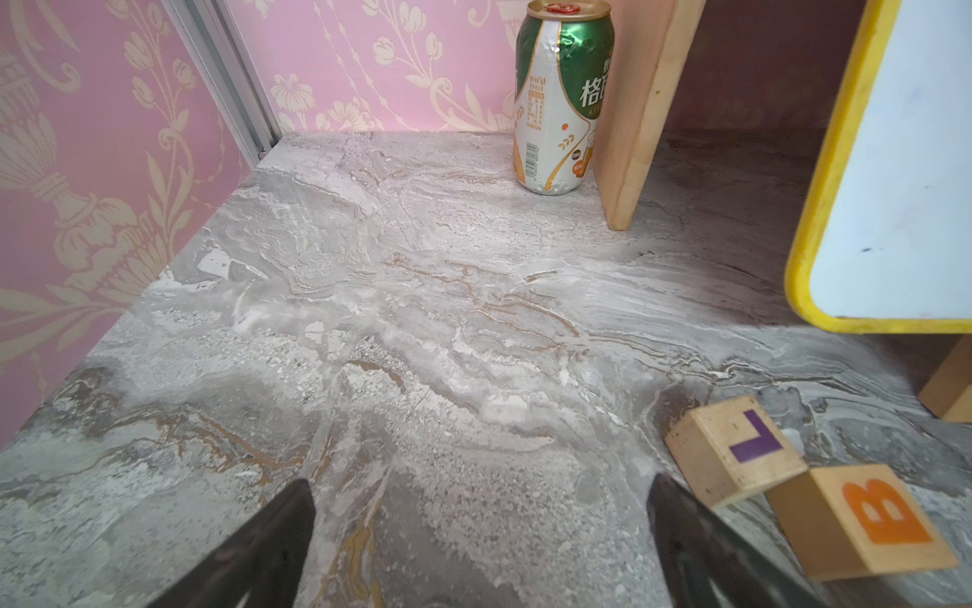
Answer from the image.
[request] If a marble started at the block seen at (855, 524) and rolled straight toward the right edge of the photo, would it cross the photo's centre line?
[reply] no
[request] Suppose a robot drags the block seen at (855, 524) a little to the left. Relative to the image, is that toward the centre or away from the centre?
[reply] toward the centre
